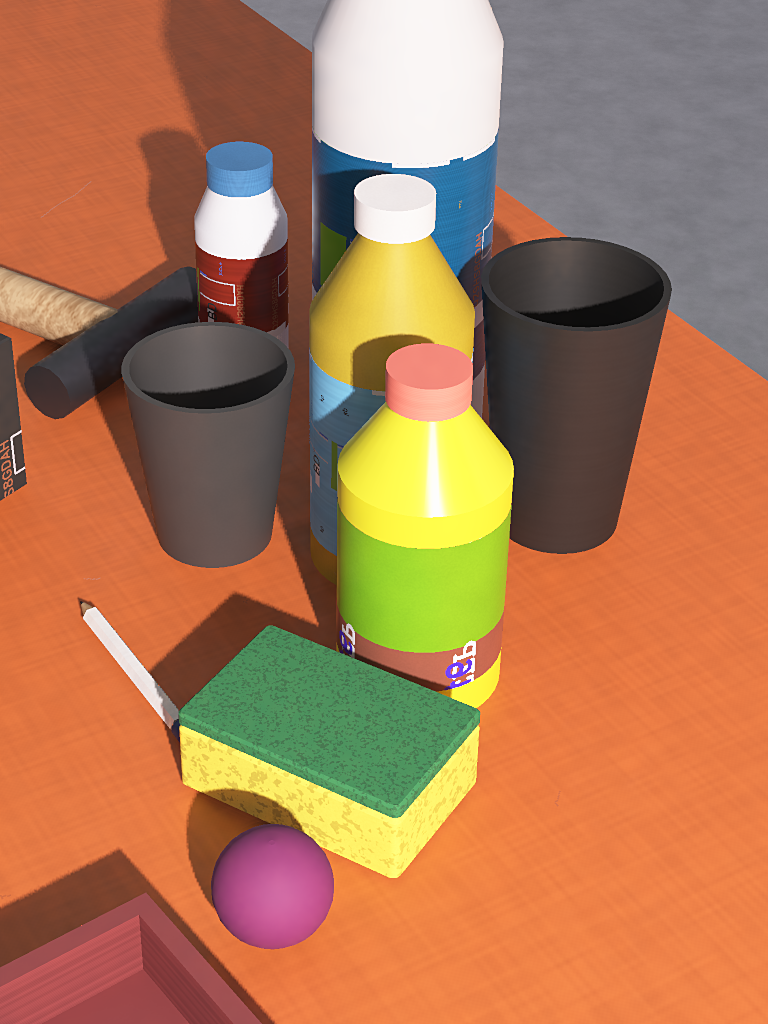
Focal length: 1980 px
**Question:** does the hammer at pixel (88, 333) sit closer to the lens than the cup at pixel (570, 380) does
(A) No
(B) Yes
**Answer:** A

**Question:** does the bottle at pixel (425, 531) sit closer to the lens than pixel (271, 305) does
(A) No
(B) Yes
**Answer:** B

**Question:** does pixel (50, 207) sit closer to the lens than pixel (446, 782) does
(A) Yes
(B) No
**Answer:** B

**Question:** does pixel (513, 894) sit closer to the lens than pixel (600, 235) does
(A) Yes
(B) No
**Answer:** A

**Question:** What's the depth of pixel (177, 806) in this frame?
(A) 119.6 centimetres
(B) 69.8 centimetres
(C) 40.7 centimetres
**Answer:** B

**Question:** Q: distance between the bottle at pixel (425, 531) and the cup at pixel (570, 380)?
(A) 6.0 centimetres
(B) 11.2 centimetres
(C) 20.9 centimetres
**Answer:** B

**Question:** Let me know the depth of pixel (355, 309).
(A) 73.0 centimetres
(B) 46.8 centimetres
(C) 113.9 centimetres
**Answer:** A

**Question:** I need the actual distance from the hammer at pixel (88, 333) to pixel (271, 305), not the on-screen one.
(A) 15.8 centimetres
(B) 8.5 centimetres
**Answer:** B

